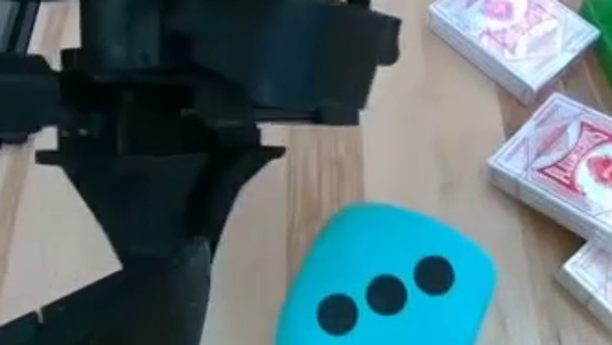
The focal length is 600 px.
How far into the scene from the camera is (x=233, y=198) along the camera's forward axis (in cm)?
23.5

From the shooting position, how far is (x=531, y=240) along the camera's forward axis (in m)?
0.325

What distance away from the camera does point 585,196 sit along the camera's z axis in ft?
0.979

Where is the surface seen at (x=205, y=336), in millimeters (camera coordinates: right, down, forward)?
(-52, 87, 329)

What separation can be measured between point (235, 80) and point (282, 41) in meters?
0.020

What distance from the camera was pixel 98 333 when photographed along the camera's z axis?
7.4 centimetres

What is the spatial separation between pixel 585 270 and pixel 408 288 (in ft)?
0.378

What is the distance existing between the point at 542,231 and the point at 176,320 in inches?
10.99

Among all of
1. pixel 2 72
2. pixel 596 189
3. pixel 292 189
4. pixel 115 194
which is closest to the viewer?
pixel 2 72

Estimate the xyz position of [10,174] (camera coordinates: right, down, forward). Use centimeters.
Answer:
(-18.2, 0.1, 39.4)

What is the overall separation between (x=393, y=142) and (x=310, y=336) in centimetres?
15.9

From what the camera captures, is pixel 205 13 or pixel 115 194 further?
pixel 115 194

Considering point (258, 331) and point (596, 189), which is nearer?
point (596, 189)

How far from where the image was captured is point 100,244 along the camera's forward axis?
364 mm

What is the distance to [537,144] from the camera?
32.8 cm

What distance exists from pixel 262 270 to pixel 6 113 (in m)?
0.204

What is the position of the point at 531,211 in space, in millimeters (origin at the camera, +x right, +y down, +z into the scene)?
(130, 22, 333)

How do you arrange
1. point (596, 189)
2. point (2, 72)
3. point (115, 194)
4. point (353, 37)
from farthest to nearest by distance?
point (596, 189) > point (115, 194) > point (353, 37) > point (2, 72)

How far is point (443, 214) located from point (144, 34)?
8.20 inches

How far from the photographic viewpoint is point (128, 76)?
195 millimetres

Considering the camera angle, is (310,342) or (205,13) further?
(310,342)

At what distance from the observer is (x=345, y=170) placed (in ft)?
1.189

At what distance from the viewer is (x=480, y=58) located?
14.78 inches
